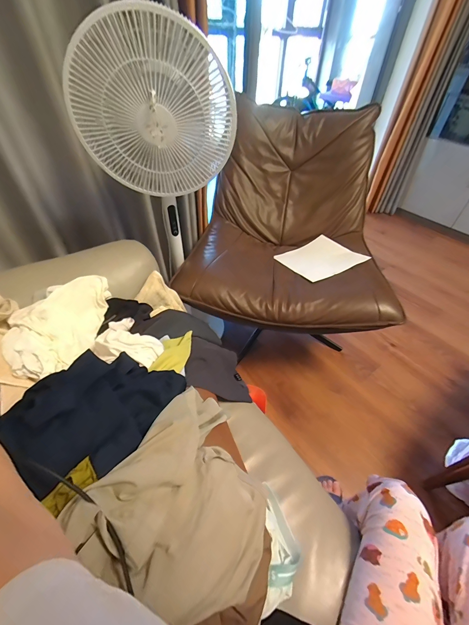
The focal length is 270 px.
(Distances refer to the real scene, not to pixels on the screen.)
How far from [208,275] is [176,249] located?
0.631 feet

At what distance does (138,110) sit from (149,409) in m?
0.598

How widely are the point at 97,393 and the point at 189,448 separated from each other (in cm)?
16.1

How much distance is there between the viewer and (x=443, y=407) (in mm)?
1104

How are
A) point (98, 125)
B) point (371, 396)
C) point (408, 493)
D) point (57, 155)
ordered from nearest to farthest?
point (408, 493) < point (98, 125) < point (57, 155) < point (371, 396)

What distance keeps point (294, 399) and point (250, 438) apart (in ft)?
1.881

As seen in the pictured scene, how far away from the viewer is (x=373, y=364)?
126.3 centimetres

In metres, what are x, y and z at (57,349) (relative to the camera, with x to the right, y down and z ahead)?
(-0.362, 0.075, 0.550)

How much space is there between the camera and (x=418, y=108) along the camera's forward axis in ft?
6.001

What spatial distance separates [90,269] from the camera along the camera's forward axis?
2.258 ft

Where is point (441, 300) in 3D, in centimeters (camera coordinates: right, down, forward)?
(124.1, -7.4, 161.2)

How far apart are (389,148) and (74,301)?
99.36 inches

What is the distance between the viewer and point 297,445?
39.67 inches

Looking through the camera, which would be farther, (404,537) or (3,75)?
(3,75)

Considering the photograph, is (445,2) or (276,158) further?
(445,2)

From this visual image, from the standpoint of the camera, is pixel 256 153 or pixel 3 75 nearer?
pixel 3 75

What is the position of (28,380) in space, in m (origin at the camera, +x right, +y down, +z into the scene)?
(-0.368, 0.122, 0.481)

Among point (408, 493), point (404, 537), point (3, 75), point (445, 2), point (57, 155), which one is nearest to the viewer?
point (404, 537)

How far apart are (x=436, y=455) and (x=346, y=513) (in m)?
0.701

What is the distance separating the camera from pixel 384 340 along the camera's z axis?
1.375 m

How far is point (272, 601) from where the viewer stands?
1.341 feet

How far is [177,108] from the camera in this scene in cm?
56.9

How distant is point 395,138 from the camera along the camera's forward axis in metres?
2.047
